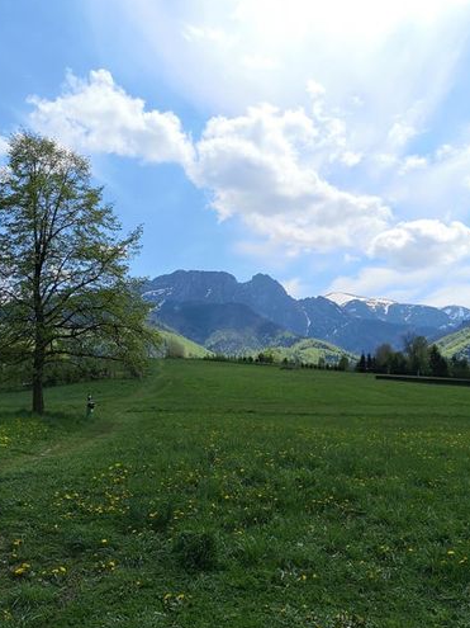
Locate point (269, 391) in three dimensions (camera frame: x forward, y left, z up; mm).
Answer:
(71771, -5008, -11378)

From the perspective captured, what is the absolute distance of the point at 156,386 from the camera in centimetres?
7610

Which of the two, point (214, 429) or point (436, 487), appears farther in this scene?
point (214, 429)

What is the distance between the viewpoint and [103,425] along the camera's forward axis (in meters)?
33.9

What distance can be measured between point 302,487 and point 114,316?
2571 cm

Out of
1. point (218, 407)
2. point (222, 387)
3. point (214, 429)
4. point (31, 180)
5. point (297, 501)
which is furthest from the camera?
point (222, 387)

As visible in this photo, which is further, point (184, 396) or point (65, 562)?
point (184, 396)

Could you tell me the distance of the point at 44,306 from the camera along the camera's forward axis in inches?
1386

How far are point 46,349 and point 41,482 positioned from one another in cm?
2370

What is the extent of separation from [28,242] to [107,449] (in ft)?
63.4

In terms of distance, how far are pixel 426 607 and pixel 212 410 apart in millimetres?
39862

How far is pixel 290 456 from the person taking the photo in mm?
17632

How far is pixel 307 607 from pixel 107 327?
3092 cm

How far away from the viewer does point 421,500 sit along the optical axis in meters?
12.5

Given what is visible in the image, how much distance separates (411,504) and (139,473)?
8136 mm

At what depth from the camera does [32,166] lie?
1388 inches

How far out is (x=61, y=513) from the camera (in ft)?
37.9

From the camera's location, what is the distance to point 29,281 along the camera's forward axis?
34427 millimetres

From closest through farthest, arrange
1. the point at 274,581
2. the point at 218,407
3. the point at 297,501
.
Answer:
the point at 274,581 < the point at 297,501 < the point at 218,407

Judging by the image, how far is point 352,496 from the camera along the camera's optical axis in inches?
504

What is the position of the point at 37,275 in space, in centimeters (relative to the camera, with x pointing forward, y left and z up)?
(3469, 1375, 260)

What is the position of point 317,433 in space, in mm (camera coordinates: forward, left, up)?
(26546, -4471, -6493)
